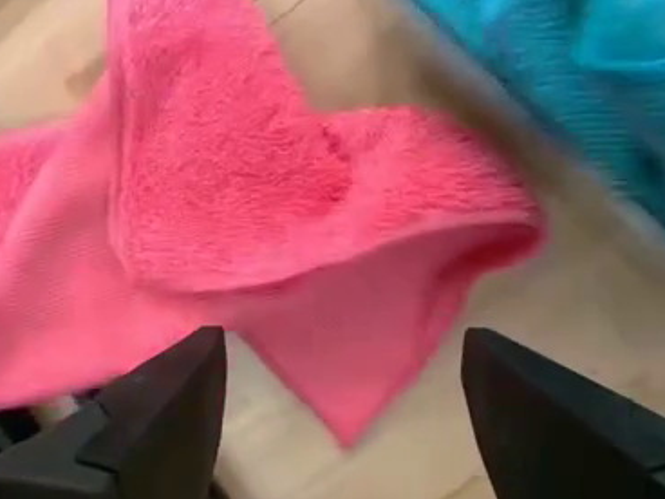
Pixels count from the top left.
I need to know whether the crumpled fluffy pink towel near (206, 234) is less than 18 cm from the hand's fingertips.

Yes.

